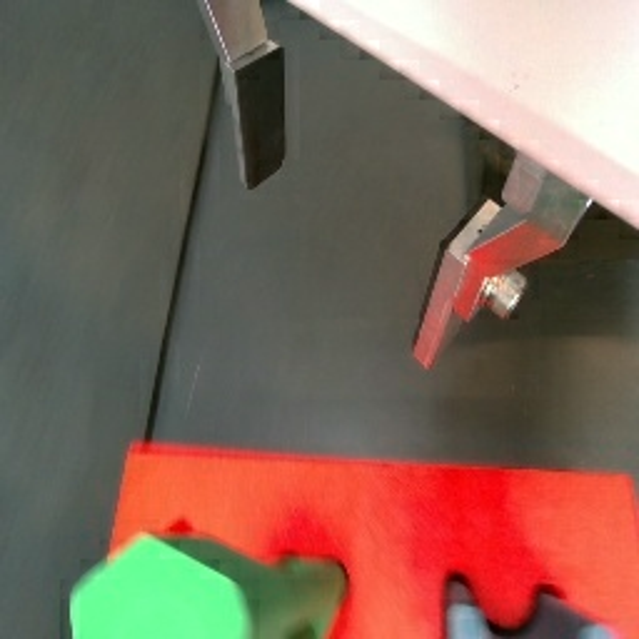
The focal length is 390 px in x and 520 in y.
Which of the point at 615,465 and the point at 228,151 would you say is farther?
the point at 228,151

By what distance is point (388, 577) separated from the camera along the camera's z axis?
15.8 centimetres

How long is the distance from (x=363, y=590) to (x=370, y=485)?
0.031 m

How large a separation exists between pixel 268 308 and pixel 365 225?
7.8cm

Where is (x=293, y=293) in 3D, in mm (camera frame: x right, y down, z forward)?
(-13, -15, 266)

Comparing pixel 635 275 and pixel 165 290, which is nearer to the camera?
pixel 635 275

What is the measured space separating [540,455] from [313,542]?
121mm

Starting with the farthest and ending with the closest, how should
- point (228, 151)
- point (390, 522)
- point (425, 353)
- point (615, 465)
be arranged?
1. point (228, 151)
2. point (615, 465)
3. point (390, 522)
4. point (425, 353)

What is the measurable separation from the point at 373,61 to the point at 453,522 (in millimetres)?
259

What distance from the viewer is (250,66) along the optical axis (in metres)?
0.125

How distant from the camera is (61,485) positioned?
0.760 ft

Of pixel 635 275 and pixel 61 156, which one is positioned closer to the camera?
pixel 635 275

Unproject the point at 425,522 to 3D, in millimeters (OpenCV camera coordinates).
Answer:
(47, 62, 160)

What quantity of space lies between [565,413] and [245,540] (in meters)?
0.167

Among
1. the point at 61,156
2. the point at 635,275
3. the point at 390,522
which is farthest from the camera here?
the point at 61,156

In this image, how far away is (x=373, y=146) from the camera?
11.05 inches

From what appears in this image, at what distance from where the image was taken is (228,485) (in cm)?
18.9

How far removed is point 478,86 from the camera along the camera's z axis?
6.9cm

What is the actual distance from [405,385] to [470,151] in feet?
0.408

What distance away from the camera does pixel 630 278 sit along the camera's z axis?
207mm

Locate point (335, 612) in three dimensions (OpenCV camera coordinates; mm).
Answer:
(9, 88, 156)

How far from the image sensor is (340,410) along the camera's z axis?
9.22 inches

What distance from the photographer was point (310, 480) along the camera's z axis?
17.8cm
